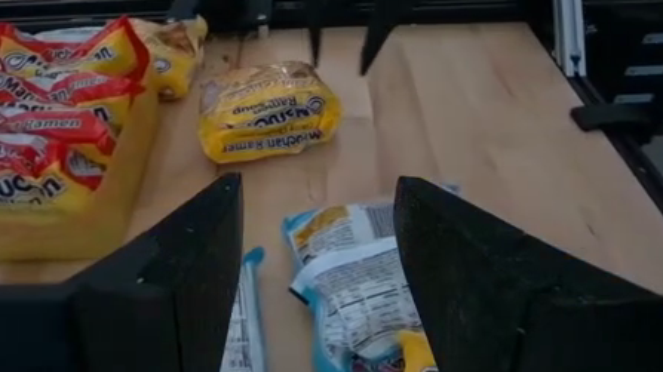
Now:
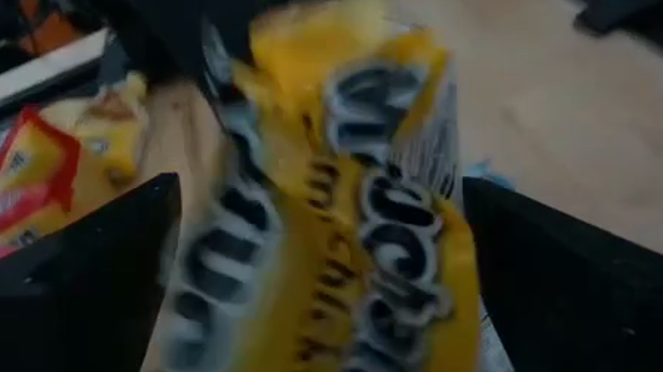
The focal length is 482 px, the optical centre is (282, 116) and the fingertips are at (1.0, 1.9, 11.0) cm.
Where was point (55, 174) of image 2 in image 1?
[128, 74]
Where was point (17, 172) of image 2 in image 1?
[99, 62]
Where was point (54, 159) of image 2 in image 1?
[129, 63]
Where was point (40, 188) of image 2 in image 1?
[116, 82]
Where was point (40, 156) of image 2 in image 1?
[121, 57]
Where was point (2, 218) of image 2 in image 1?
[83, 92]
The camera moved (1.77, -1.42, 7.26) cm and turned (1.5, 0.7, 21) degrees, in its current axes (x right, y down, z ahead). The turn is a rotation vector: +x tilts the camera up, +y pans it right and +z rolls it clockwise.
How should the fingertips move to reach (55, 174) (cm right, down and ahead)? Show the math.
Same point in image 1: (128, 74)
Lens distortion: small
Without the rotation = (128, 74) rotated by (-1.5, -0.7, -21) degrees = (119, 145)
Shift in x = 119 - 55 = 64 px
Pixels from centre = 119 - 282 = -163 px
Depth = (focal length * move right - pixels from centre * move ahead) / shift = (482 * 1.77 - (-163) * 7.26) / 64 = (853.14 - (-1183.38)) / 64 = 2036.52 / 64 = 31.8 cm
Right of the camera = (x - centre x) * depth / focal length = (55 - 282) * 31.8 / 482 = -15.0 cm
Down from the camera = (y - centre y) * depth / focal length = (174 - 116) * 31.8 / 482 = 3.8 cm
Offset = (right, down, depth) - fingertips = (-15.0, 3.8, 31.8) - (1.0, 1.9, 11.0) = (-16.0, 1.9, 20.8) cm
Would the fingertips close on that exact spot? no
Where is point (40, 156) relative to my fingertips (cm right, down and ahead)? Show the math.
Same point in image 1: (121, 57)
Lens distortion: small
Without the rotation = (121, 57) rotated by (-1.5, -0.7, -21) degrees = (107, 132)
Shift in x = 107 - 40 = 67 px
Pixels from centre = 107 - 282 = -175 px
Depth = (focal length * move right - pixels from centre * move ahead) / shift = (482 * 1.77 - (-175) * 7.26) / 67 = (853.14 - (-1270.5)) / 67 = 2123.64 / 67 = 31.7 cm
Right of the camera ~ -16.1 cm
Down from the camera ~ 2.7 cm
Offset = (right, down, depth) - fingertips = (-16.1, 2.7, 31.7) - (1.0, 1.9, 11.0) = (-17.1, 0.8, 20.7) cm
Would the fingertips close on that exact spot? no
